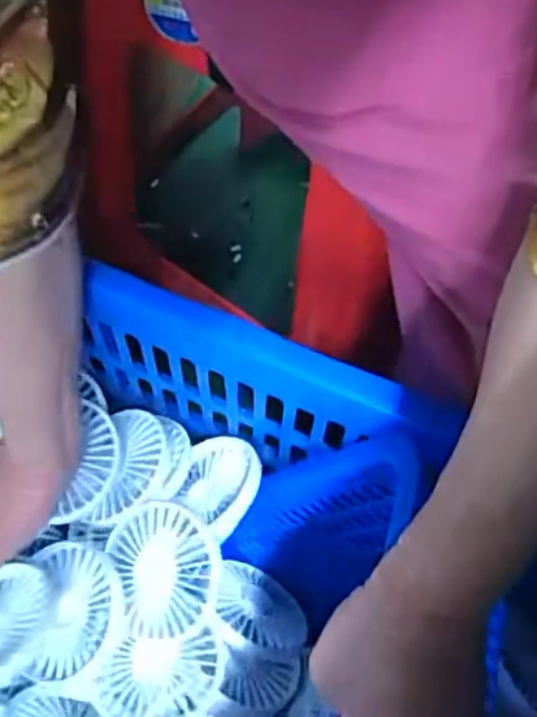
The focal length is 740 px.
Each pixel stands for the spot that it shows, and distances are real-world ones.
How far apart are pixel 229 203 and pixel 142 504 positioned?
1.830ft

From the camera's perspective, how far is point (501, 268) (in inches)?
13.06

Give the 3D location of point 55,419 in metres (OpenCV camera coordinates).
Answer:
(-0.123, 0.035, 0.415)

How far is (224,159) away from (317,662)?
770 mm

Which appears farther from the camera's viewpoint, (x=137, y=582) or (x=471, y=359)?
(x=137, y=582)

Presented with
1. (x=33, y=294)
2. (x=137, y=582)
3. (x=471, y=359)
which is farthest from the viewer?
(x=137, y=582)

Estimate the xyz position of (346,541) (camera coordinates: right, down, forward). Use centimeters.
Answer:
(5.6, 13.4, 53.1)

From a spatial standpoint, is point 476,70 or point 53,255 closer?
point 476,70

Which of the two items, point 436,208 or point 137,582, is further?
point 137,582

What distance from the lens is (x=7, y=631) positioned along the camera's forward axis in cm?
42.3

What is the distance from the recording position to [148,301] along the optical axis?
416 millimetres

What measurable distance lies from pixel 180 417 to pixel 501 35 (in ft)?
1.023

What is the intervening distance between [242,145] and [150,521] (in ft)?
2.099

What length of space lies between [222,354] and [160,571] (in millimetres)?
145

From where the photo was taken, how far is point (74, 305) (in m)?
0.402

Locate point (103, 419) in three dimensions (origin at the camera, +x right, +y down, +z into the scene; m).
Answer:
(-0.115, 0.043, 0.503)

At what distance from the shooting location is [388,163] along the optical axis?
32.2cm

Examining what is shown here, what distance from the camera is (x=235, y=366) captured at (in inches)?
16.73

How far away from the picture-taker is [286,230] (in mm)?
938

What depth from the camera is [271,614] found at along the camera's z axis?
521 mm

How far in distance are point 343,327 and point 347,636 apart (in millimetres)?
347

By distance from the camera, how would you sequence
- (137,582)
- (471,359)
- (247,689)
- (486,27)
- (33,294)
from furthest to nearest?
(247,689), (137,582), (471,359), (33,294), (486,27)

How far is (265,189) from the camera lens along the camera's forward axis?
3.145 feet
